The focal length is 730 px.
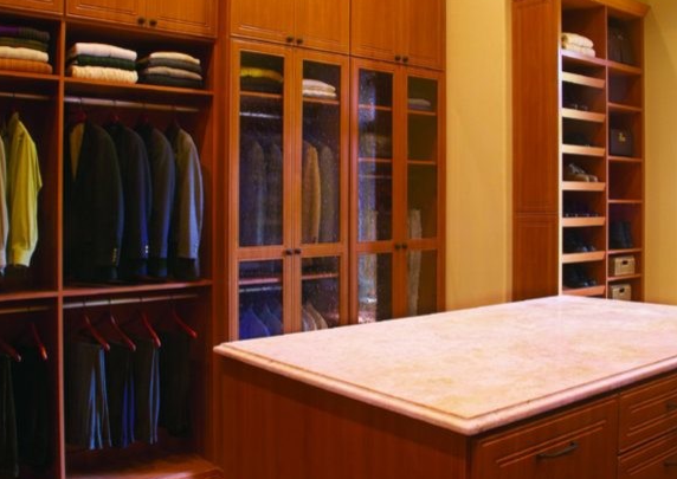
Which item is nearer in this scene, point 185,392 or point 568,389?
point 568,389

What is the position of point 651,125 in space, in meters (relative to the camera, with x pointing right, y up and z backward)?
(1.92, 0.70, -4.34)

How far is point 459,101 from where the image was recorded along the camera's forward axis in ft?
14.1

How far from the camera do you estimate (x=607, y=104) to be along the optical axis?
13.4 ft

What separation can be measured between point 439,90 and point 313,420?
3.04 m

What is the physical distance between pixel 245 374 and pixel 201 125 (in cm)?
208

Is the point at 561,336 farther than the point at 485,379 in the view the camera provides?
Yes

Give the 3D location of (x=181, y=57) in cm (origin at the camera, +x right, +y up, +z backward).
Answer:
(-72, 85, -353)

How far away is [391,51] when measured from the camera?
4.11 m

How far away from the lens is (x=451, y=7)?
4347mm

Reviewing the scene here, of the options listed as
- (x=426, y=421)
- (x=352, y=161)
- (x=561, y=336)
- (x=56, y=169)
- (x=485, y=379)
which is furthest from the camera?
(x=352, y=161)

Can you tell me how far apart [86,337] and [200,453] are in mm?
831

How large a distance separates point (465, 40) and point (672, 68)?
4.12 ft

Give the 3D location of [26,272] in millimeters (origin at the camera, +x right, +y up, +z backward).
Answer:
(-1424, -155, -3534)

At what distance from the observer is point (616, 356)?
1.81m

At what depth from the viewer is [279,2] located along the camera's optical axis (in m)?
3.67

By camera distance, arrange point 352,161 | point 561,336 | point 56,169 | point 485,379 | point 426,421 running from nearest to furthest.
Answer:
point 426,421 → point 485,379 → point 561,336 → point 56,169 → point 352,161

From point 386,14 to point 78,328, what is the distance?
2294 millimetres

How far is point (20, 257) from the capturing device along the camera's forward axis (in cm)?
318

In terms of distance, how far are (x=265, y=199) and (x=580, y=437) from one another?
239 centimetres

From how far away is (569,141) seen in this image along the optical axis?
4.07 meters

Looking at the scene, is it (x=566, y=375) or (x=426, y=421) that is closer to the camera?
(x=426, y=421)

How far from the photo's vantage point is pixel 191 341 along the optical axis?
12.2ft
